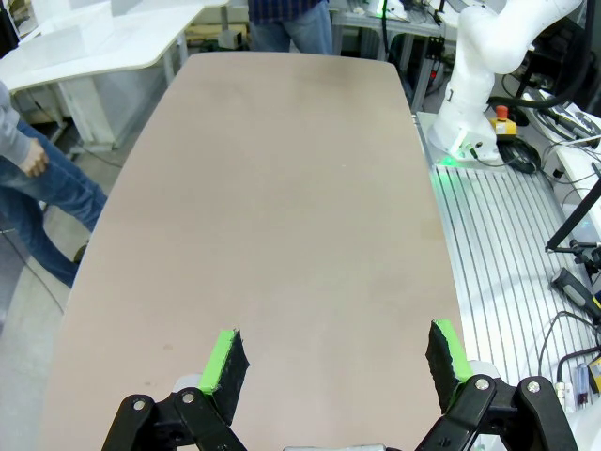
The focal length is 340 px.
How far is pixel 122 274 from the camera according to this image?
472mm

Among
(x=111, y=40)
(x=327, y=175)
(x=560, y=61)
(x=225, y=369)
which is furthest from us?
(x=560, y=61)

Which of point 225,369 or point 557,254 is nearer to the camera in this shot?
point 225,369

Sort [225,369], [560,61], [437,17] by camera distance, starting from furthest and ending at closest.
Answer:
[560,61] → [437,17] → [225,369]

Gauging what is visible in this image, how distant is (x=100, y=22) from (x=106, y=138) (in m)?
1.07

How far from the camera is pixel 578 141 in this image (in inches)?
30.05

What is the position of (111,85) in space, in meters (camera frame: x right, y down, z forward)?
(-1.181, -0.912, 1.753)

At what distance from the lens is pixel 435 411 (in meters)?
0.38

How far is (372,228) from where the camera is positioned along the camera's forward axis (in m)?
0.54

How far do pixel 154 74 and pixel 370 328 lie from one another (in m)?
2.45

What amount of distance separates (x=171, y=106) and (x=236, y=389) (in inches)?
30.14

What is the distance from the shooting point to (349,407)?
0.38m

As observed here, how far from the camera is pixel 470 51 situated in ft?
2.11

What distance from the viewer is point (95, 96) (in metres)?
1.68

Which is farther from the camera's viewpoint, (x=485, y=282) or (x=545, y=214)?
(x=545, y=214)

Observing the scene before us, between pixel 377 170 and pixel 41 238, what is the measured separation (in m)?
1.28

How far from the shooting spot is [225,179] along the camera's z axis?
0.59 meters

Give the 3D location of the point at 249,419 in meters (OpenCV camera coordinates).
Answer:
(-0.063, 0.226, 0.367)

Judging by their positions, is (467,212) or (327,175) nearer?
(327,175)

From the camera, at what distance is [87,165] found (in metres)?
1.94

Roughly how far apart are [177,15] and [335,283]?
4.402 feet

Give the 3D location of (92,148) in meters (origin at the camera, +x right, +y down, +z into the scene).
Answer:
(-1.462, -0.587, 2.029)

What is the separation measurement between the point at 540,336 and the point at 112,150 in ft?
7.95
